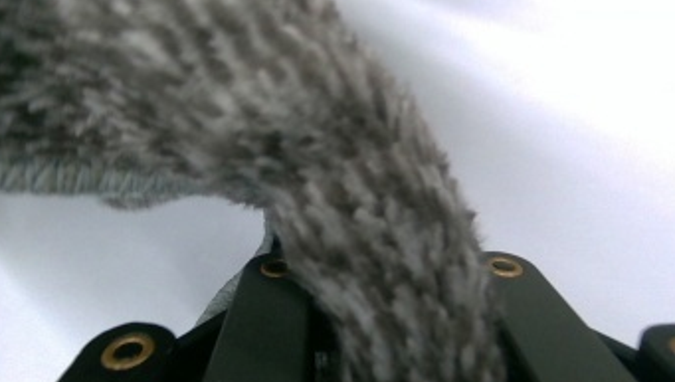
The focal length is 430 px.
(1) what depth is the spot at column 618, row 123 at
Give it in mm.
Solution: The camera sees the spot at column 618, row 123 at a depth of 183mm.
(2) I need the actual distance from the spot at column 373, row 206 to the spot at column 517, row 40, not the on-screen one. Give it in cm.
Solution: Taking depth into account, the spot at column 373, row 206 and the spot at column 517, row 40 are 18.1cm apart.
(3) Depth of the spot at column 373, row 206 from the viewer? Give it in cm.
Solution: The spot at column 373, row 206 appears at a camera distance of 6.5cm.
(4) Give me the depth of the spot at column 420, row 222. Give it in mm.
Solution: Relative to the camera, the spot at column 420, row 222 sits at a depth of 64mm.
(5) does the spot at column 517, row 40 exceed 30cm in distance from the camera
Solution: No
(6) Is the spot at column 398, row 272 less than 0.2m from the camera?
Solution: Yes
